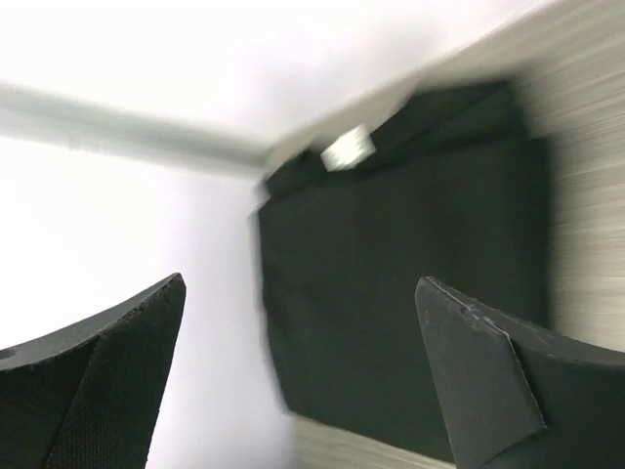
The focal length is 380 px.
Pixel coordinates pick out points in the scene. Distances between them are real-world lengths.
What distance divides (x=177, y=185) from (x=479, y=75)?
288mm

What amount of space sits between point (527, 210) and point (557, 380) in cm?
21.1

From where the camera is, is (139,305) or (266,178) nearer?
(139,305)

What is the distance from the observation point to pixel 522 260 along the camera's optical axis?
0.252 meters

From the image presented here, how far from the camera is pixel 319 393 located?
1.228 feet

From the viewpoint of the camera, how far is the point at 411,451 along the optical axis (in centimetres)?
30.5

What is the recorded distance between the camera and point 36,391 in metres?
0.067

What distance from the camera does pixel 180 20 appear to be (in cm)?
23.7

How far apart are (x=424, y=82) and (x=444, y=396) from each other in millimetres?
261

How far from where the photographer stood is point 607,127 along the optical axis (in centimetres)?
22.5

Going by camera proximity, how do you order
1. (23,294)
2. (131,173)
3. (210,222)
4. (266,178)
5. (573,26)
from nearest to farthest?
(573,26) → (23,294) → (131,173) → (210,222) → (266,178)

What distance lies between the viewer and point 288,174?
0.418 meters

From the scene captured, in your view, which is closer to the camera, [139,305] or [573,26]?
[139,305]

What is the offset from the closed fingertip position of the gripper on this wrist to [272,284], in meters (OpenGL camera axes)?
(-0.042, -0.035, -0.279)

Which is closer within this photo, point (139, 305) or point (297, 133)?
point (139, 305)

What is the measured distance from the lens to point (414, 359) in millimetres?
304

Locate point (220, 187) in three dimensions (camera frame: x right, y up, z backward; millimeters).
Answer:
(-102, 54, -420)

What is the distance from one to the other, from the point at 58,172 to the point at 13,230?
2.24 inches

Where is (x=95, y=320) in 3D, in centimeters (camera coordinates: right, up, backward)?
(-5.6, -2.2, -9.8)

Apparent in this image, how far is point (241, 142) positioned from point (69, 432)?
15.09 inches

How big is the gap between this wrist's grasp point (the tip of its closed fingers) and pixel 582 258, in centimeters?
18.7

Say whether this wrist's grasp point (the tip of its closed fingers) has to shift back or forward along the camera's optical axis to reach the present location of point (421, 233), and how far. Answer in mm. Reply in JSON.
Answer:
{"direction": "forward", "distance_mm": 153}

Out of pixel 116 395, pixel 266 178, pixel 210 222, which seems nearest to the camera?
pixel 116 395

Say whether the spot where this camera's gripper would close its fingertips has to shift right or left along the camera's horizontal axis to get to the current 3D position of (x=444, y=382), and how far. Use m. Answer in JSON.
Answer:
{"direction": "right", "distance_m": 0.046}

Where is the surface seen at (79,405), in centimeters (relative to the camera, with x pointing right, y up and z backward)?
(-4.9, -3.5, -7.9)

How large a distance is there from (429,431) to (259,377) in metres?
0.189

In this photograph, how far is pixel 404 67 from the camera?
319 mm
